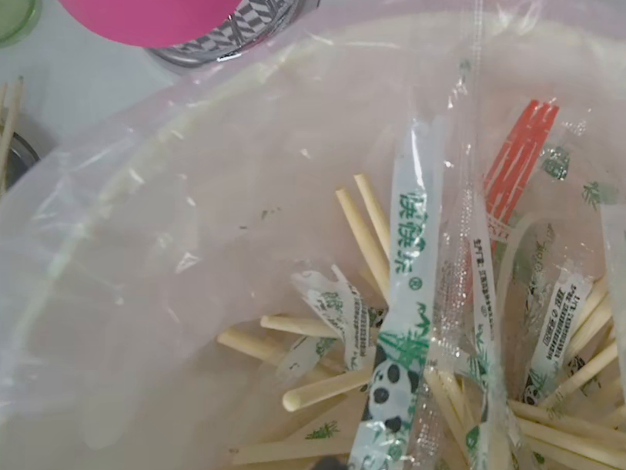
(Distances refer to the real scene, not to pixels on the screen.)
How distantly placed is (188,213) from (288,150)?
2.8 cm

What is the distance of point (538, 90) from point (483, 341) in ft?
0.208

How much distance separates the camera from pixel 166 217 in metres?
0.139

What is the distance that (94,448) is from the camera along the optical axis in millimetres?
145

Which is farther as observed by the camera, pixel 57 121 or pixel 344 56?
pixel 57 121

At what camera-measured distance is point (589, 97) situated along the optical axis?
4.59 inches

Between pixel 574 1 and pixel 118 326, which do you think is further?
pixel 118 326

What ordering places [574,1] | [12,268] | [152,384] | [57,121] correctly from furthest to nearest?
[57,121], [152,384], [12,268], [574,1]

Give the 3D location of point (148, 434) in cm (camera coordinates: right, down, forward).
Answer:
(-4.0, 4.8, 15.8)

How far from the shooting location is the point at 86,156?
13.1 cm

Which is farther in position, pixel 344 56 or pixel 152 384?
pixel 152 384

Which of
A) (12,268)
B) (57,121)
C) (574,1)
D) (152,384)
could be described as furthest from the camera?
(57,121)

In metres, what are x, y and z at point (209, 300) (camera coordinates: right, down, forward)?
(-0.027, 0.017, 0.162)

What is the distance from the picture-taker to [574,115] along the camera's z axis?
0.123 m

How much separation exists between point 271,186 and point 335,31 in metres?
0.045

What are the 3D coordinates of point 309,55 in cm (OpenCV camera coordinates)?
(0.0, -3.9, 12.2)

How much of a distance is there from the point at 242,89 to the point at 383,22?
0.117ft

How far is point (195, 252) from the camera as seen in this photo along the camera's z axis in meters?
0.150

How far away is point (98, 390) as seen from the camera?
0.470ft

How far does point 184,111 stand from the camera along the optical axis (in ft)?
0.418

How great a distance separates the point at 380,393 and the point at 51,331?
74 mm

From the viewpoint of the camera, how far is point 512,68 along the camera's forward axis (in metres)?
0.120

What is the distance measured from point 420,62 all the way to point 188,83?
54mm
